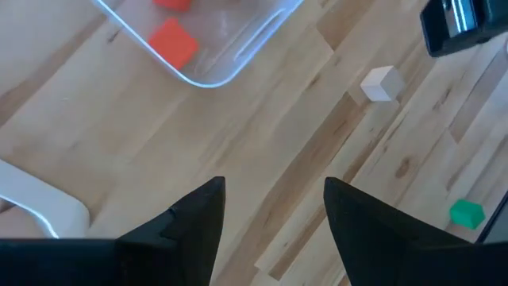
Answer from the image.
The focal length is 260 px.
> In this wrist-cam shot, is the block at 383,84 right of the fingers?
yes
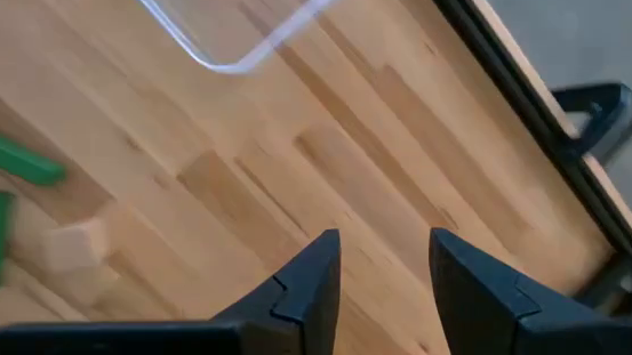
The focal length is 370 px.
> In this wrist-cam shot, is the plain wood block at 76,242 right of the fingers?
no
